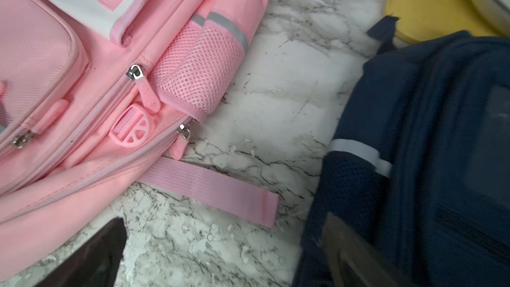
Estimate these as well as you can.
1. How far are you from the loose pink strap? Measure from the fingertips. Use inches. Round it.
4 in
